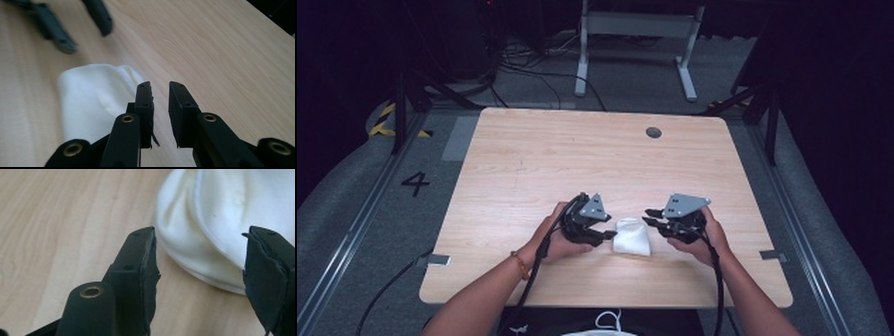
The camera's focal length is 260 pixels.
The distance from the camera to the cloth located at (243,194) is 129 mm.
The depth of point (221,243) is 114 mm.
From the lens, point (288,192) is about 136 mm away.
